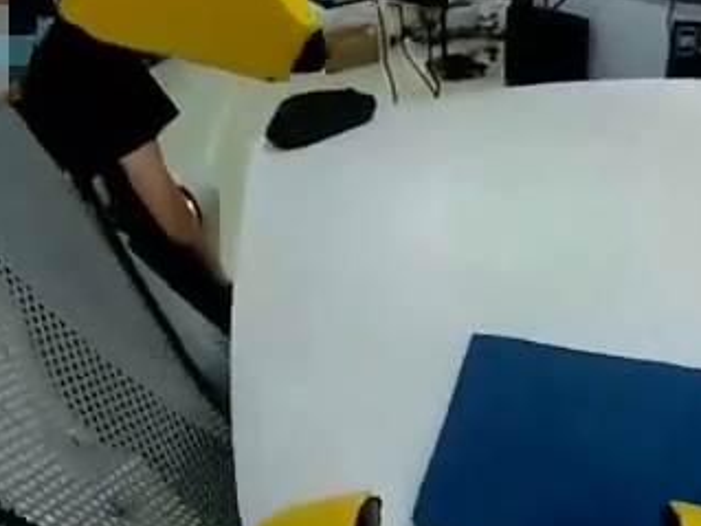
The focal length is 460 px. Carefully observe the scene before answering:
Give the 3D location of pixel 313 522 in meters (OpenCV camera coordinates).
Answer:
(-0.012, 0.057, 0.094)

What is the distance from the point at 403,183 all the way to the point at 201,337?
0.537 ft

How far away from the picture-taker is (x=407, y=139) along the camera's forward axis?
360mm

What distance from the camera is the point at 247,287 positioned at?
0.250 meters

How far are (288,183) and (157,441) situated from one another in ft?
0.700

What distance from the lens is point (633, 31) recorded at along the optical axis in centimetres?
163.6

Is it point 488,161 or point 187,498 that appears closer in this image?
point 187,498

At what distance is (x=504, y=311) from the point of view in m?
0.194

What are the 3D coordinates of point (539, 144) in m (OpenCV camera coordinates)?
(0.136, -0.091, 0.318)

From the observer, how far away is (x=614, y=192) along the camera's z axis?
25.2 centimetres

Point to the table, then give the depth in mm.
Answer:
[660, 225], 218 mm

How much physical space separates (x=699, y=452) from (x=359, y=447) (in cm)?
12.2

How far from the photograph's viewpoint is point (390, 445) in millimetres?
156

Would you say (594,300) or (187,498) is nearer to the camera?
(187,498)

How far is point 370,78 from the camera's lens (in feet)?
10.878

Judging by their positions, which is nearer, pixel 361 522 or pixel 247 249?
pixel 361 522

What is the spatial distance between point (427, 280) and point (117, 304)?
0.147 metres

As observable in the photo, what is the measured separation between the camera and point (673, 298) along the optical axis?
0.174 meters
